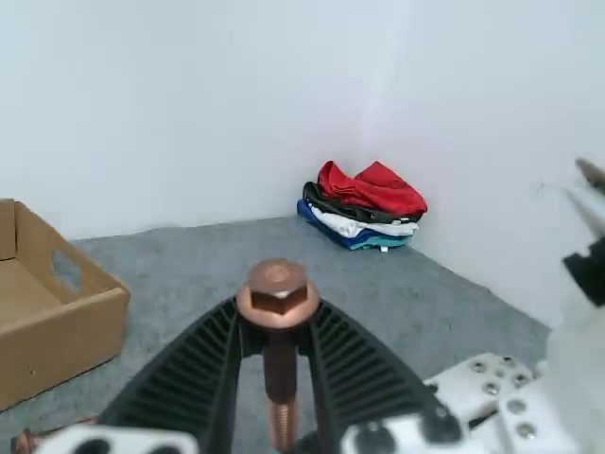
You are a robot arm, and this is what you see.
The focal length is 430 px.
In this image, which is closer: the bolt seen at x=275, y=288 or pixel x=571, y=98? the bolt seen at x=275, y=288
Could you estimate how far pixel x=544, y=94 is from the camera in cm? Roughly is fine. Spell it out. fifty-nine centimetres
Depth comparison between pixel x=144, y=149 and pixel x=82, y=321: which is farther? pixel x=144, y=149
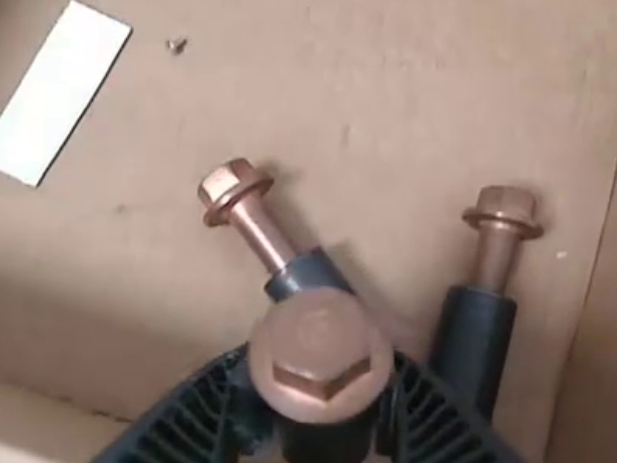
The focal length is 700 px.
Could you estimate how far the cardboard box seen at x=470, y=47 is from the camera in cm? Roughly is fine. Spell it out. twenty centimetres
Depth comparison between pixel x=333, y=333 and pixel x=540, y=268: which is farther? pixel x=540, y=268
